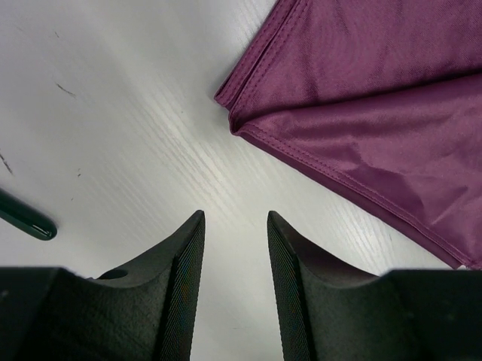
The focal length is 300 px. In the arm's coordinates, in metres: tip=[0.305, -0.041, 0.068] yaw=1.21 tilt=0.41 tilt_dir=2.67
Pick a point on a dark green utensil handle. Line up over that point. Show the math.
Dark green utensil handle: at (28, 220)
Spot straight below the gripper: (231, 170)
Offset right in the image ≈ -0.138 m
Offset up in the image ≈ -0.030 m
Image right, in the arm's axes = (cos(yaw), sin(yaw)) = (cos(1.21), sin(1.21)) = (0.353, 0.936)
Image up, in the arm's axes = (-sin(yaw), cos(yaw)) = (-0.936, 0.353)
Move = offset right × image right + offset up × image up = -0.138 × (0.353, 0.936) + (-0.030) × (-0.936, 0.353) = (-0.021, -0.140) m
Goal = tip + move = (0.305, -0.041) + (-0.021, -0.140) = (0.284, -0.181) m
Length of the move = √((-0.021)² + (-0.140)²) = 0.142 m
Lined up before the move (within 0.02 m)? 0.142 ≥ 0.02, so no
